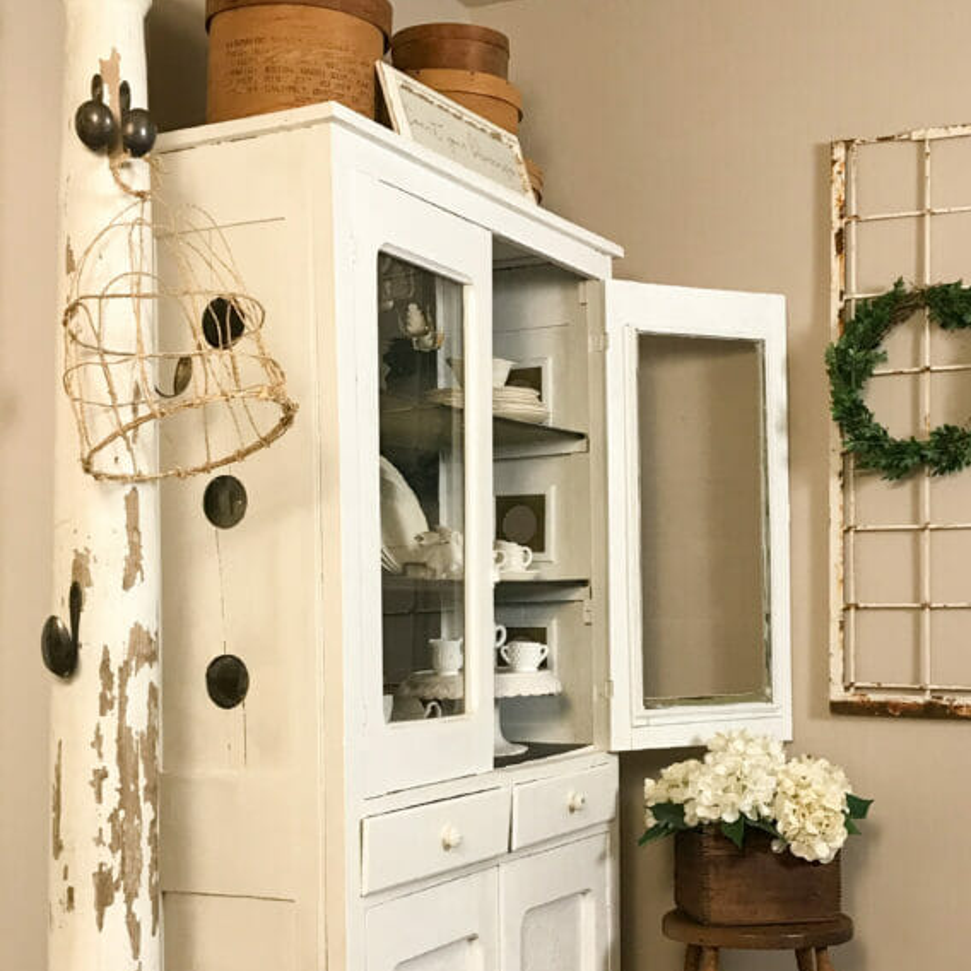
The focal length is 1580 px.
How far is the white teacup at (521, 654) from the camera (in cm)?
316.0
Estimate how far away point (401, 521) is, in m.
2.59
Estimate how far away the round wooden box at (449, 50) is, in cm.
310.9
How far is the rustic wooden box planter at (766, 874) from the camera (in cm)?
311.5
